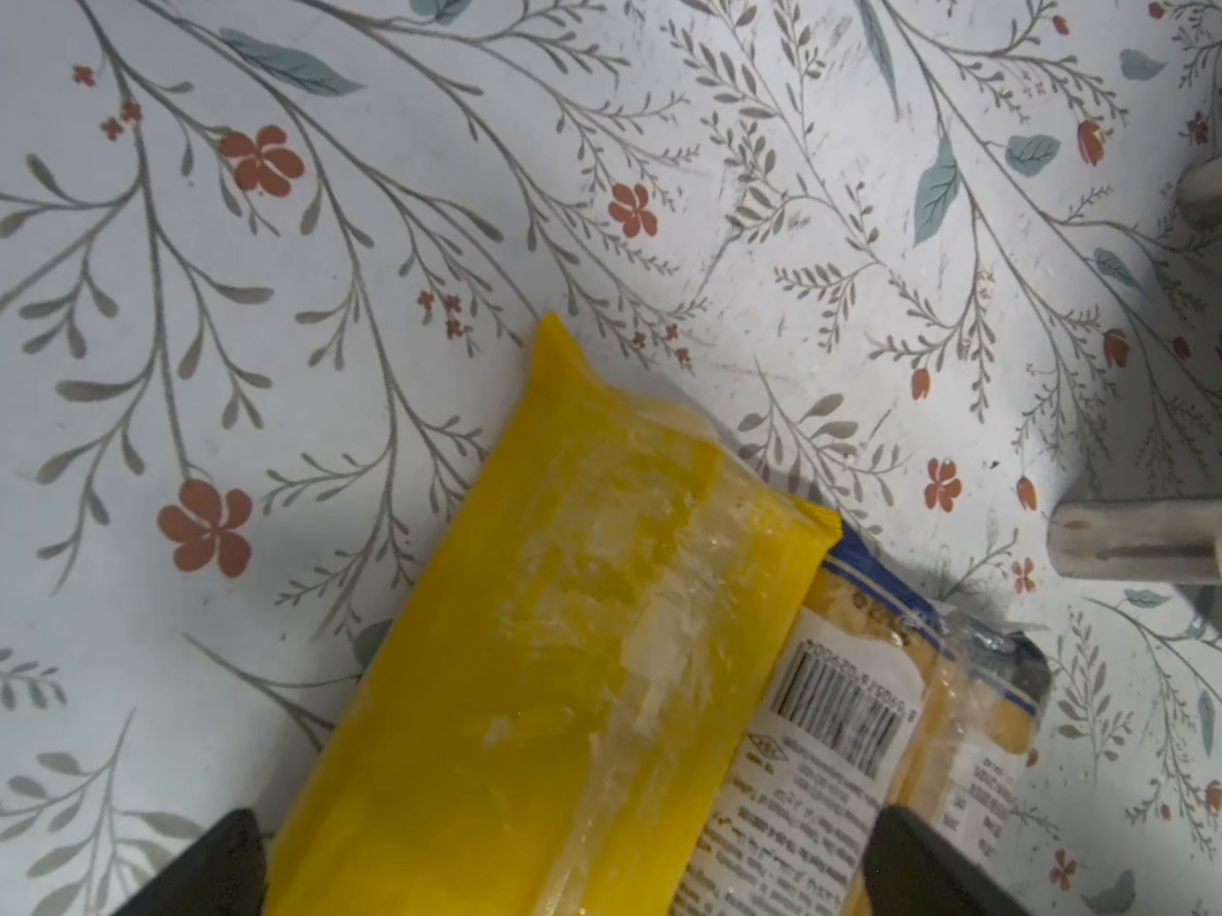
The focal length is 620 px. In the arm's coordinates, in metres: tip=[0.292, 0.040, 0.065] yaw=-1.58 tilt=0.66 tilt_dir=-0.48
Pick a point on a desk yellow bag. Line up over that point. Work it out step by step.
Desk yellow bag: pixel (486, 840)
Where the gripper would land: (513, 792)
Error right in the image ≈ -0.005 m
Error up in the image ≈ -0.008 m
Image right, in the arm's axes = (cos(yaw), sin(yaw)) = (cos(-1.58), sin(-1.58)) = (-0.009, -1.000)
Image up, in the arm's axes = (-sin(yaw), cos(yaw)) = (1.000, -0.009)
Move = error right × image right + error up × image up = -0.005 × (-0.009, -1.000) + (-0.008) × (1.000, -0.009) = (-0.008, 0.005) m
New position = tip + move = (0.292, 0.040) + (-0.008, 0.005) = (0.284, 0.045) m
Length of the move = √((-0.008)² + 0.005²) = 0.009 m
Already lined up (within 0.02 m)? 0.009 < 0.02, so yes
